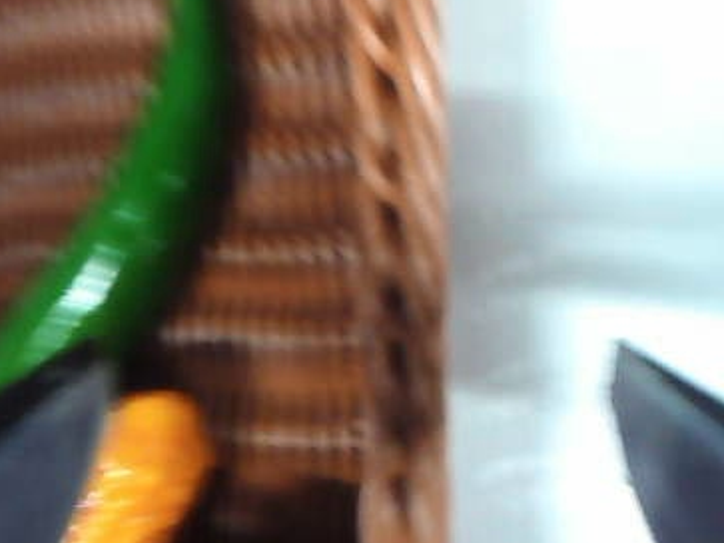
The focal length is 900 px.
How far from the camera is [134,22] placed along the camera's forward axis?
0.22 metres

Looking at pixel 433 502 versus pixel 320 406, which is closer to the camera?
pixel 433 502

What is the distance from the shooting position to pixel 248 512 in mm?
217

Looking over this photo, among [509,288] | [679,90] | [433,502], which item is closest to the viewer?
[433,502]

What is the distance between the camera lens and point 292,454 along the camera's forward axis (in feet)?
0.69

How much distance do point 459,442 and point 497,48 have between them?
88 mm

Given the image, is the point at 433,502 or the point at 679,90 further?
the point at 679,90

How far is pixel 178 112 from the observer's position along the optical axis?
191 millimetres

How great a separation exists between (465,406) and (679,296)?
53mm

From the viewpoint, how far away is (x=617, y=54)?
183mm

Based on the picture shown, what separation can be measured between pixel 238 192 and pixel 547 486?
0.10 metres

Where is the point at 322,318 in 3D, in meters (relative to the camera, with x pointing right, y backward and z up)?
(-0.009, -0.207, -0.011)

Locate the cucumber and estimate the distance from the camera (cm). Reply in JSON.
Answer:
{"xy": [134, 214], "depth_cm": 19.4}

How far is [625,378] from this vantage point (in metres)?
0.13

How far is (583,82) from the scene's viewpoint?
18.6cm

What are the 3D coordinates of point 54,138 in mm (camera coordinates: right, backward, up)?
(-82, -237, 35)

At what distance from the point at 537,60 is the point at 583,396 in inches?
2.84

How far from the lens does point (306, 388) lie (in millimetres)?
209

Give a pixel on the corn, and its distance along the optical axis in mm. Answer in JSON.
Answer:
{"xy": [114, 514], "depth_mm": 180}
